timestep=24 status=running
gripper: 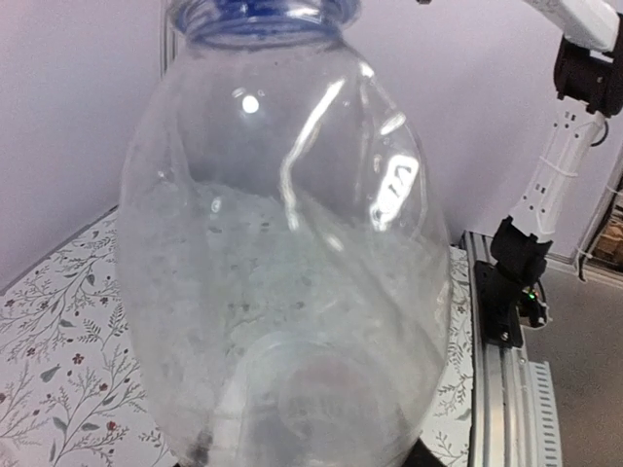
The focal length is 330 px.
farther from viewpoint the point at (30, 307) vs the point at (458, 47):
point at (458, 47)
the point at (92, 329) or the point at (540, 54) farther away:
point at (540, 54)
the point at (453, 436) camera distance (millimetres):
298
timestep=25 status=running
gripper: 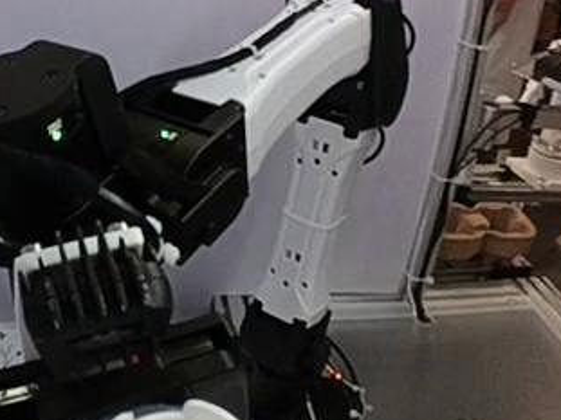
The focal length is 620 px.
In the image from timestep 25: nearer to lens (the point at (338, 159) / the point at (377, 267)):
point at (338, 159)
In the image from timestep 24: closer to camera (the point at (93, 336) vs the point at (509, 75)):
point at (93, 336)
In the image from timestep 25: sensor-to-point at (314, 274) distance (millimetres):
555
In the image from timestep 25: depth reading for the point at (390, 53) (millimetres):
469
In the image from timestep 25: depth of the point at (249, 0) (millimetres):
673
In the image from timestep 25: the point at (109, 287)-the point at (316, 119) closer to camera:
point at (109, 287)
